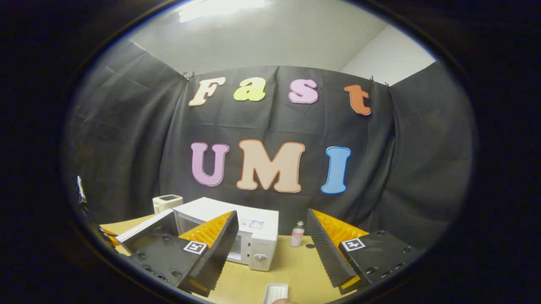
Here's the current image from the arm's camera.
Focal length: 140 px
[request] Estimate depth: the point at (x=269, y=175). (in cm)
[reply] 77.0 cm
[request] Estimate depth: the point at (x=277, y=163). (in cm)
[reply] 77.7 cm
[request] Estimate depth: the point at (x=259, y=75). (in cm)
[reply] 84.9 cm
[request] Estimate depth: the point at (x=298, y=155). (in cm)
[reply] 77.2 cm
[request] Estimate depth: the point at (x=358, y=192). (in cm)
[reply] 70.5 cm
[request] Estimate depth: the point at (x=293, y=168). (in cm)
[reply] 76.7 cm
